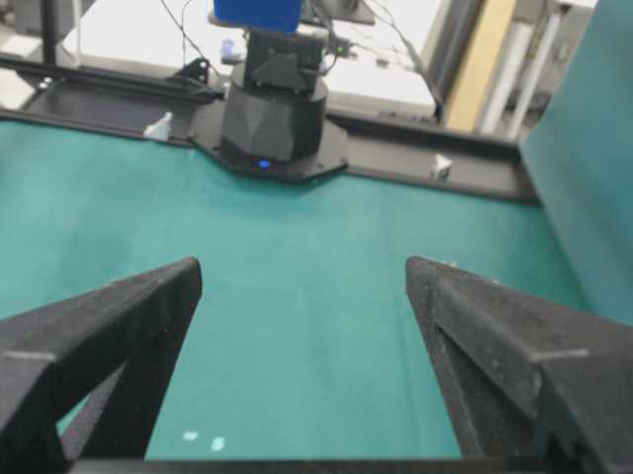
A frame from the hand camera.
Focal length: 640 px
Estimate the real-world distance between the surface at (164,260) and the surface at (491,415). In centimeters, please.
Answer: approx 49.7cm
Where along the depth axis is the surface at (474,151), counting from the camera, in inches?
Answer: It's 35.6in away.
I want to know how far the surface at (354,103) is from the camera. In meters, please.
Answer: It's about 1.057m away.
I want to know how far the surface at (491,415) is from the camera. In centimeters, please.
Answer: Roughly 12.1cm.
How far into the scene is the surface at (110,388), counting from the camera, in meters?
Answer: 0.125m, roughly.
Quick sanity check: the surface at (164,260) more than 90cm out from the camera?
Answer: No
